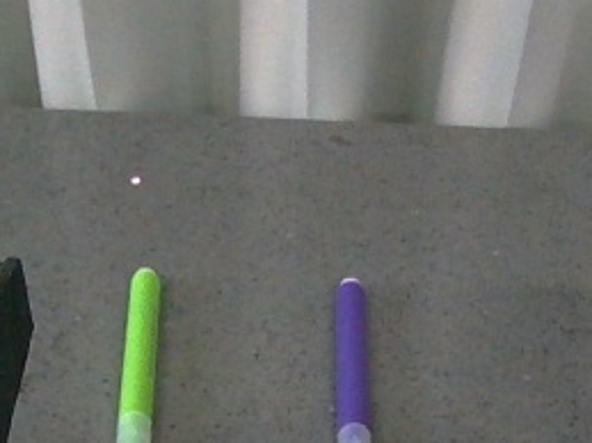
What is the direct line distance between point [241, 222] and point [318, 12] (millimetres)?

150

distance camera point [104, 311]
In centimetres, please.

49.9

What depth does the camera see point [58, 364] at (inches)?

18.5

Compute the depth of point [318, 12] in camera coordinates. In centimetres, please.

59.5

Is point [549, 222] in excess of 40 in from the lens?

no

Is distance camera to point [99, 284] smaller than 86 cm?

yes

